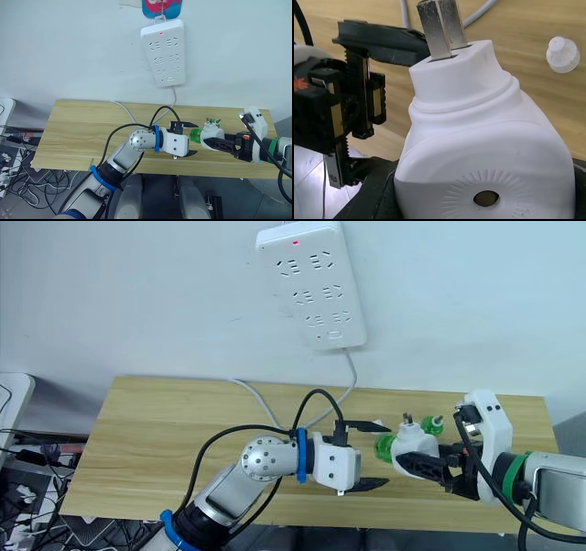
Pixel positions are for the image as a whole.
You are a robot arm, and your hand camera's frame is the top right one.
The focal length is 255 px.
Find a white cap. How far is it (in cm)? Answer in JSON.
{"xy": [562, 54], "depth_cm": 21.9}
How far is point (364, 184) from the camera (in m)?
0.08
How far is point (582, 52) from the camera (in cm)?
22.8
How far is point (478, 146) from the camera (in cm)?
7.0
